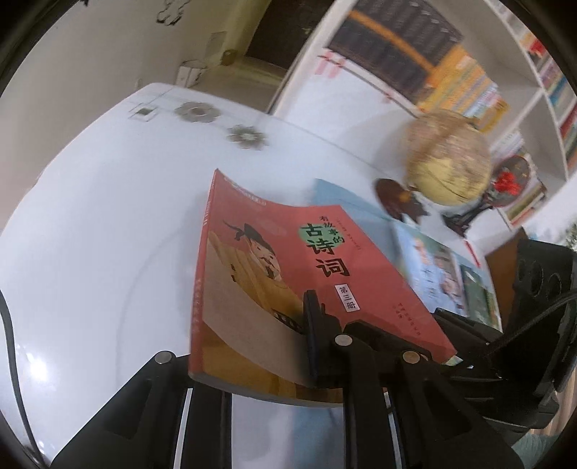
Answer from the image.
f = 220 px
Guess how far the point at 437,199 is from the lens. Answer: 32.2 cm
What's the camera's distance to the point at 407,202? Answer: 42.9 cm
Estimate depth: the point at 330,350. Answer: 7.6 cm
How far off is the point at 467,231 from whoever took this picture? Answer: 58.7 cm
The point at 148,196 is how far from the camera? Answer: 21.3 cm
how far away is the point at 314,393 from the point at 437,199 Answer: 38.0 cm
What's the distance to the point at 314,393 from the camera position? Answer: 7.5 cm
How far does the camera sit from the point at 278,397? Answer: 6.7 cm
